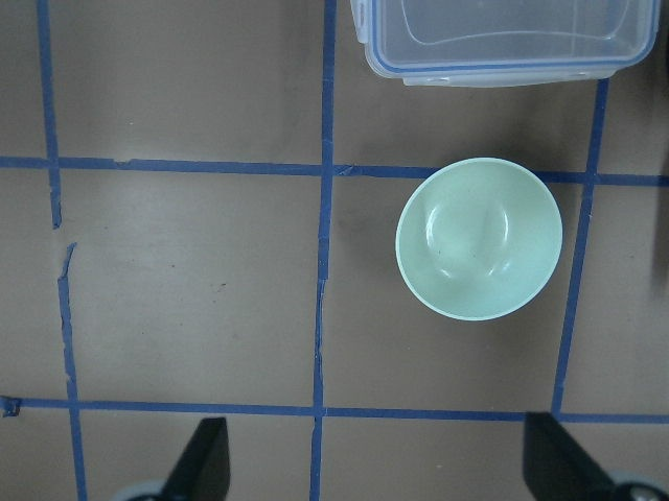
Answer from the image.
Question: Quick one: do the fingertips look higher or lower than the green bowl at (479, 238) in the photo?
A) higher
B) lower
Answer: B

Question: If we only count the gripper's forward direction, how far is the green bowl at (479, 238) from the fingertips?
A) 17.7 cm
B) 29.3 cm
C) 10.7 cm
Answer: B

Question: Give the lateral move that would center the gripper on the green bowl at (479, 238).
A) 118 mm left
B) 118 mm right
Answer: B

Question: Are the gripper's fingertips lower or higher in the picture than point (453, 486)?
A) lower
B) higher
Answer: B

